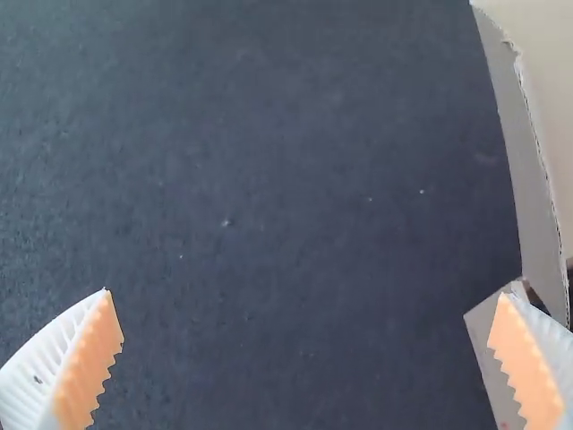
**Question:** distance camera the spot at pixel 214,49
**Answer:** The z-distance from the camera to the spot at pixel 214,49 is 37.1 cm.

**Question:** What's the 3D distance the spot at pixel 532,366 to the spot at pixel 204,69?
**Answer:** The 3D distance between the spot at pixel 532,366 and the spot at pixel 204,69 comes to 33.5 cm.

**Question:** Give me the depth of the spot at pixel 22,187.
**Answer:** The spot at pixel 22,187 lies at roughly 33.1 cm from the camera.

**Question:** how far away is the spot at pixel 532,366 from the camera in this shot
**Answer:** The camera is separated from the spot at pixel 532,366 by 9.8 cm.

